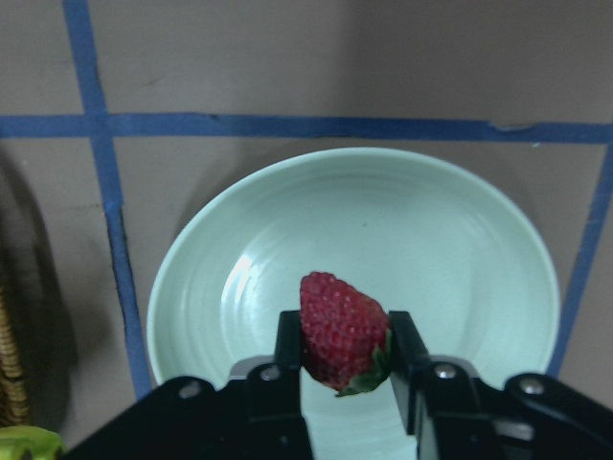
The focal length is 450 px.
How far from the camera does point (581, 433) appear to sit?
0.290 ft

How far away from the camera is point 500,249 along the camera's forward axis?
0.210 meters

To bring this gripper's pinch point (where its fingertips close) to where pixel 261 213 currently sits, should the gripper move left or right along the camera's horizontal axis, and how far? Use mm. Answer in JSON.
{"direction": "left", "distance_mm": 35}

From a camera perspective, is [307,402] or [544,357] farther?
[307,402]

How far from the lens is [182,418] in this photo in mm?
97

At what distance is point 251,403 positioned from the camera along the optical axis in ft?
0.323

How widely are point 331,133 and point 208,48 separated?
0.062m

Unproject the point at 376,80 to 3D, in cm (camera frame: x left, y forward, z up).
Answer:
(-2.7, 19.1, 6.3)

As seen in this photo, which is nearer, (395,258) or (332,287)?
(332,287)

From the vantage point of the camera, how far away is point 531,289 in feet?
0.709

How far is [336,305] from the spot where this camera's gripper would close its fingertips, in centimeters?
2.7

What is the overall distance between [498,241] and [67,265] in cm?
20.6

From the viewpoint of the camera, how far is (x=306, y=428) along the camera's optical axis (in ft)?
0.277

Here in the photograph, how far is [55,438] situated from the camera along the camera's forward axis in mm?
192

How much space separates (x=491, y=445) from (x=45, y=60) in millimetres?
203

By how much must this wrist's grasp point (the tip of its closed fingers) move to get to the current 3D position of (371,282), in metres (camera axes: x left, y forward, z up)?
(-0.017, 0.065, 0.012)

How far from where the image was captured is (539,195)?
21.7cm

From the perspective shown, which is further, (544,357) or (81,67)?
(544,357)

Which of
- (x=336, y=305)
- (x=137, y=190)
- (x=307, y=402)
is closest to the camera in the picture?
(x=336, y=305)

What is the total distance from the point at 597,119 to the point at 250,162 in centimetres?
15.9

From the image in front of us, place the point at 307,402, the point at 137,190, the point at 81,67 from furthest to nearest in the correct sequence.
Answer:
the point at 307,402 > the point at 137,190 > the point at 81,67

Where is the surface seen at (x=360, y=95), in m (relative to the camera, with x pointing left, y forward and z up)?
(-0.020, 0.193, 0.057)

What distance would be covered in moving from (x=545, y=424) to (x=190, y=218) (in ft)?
0.540

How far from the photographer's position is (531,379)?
106 mm

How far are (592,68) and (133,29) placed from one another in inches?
7.63

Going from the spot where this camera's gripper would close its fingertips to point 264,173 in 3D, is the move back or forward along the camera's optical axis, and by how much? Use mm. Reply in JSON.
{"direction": "forward", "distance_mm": 19}

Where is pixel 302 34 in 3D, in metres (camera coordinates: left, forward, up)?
(0.005, 0.182, 0.079)
